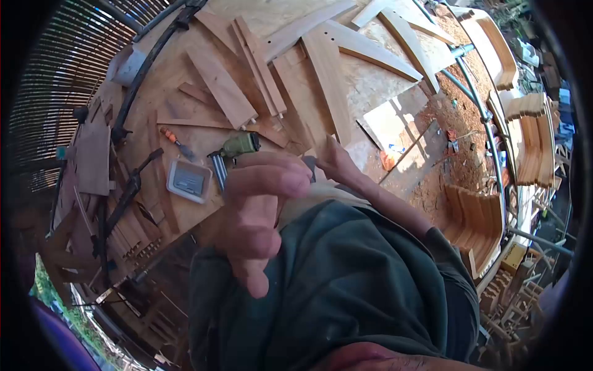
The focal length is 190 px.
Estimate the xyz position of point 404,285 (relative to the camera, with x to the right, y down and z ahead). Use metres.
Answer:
(0.124, 0.121, 0.162)

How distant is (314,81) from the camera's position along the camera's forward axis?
54.6 cm

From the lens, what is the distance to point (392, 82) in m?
0.554

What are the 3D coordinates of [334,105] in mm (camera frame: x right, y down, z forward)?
(122, -218, 532)

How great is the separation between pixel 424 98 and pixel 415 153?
1.804ft

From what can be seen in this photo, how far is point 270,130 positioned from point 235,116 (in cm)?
11.3

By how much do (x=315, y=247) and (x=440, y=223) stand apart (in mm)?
1907

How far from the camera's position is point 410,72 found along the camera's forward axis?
521 millimetres

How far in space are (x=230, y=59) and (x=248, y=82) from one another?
120 millimetres

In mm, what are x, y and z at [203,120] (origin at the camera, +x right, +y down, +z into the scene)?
(-297, -190, 553)

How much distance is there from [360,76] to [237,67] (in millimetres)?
416

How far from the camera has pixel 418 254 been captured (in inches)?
7.74

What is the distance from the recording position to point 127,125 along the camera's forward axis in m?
0.532

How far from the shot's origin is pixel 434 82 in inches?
20.35

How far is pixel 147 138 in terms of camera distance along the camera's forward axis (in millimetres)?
540

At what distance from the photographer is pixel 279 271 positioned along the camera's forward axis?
223 mm

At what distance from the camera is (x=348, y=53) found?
1.729 feet
